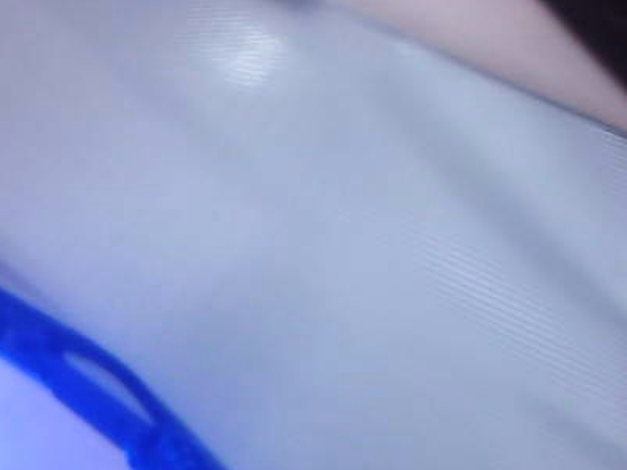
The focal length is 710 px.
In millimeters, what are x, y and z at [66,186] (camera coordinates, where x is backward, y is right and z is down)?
(-319, -105, -21)

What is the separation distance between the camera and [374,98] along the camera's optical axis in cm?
30.9

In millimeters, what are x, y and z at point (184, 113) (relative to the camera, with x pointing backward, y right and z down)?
(-318, -55, -52)

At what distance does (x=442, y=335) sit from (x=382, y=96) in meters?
0.105

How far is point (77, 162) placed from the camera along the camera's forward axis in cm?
32.0

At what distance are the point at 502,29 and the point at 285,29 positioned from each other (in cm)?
9.4

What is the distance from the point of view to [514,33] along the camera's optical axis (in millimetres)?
307

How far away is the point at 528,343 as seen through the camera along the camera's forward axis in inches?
11.22

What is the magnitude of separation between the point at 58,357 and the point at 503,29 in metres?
0.234

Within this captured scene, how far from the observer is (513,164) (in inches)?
11.70

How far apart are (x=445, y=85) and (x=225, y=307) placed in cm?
13.3

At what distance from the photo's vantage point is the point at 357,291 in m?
0.297

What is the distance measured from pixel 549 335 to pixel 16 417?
0.223m

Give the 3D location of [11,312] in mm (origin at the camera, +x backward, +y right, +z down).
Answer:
(-311, -126, 33)

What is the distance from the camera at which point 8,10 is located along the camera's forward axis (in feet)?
1.102

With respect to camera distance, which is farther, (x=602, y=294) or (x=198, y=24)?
(x=198, y=24)

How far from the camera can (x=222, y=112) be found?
1.037 ft

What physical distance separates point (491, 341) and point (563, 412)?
0.040 m

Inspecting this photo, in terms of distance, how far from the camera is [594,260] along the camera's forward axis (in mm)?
287
